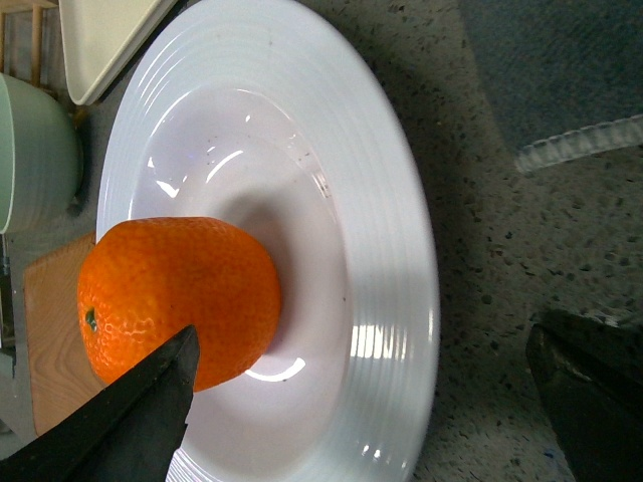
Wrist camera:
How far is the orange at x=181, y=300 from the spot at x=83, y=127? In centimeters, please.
30.4
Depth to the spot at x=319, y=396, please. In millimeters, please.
146
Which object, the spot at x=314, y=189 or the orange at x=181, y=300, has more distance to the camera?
spot at x=314, y=189
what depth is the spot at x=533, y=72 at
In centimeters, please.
9.2
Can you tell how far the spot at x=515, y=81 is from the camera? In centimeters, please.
9.5
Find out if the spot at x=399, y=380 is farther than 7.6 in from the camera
no
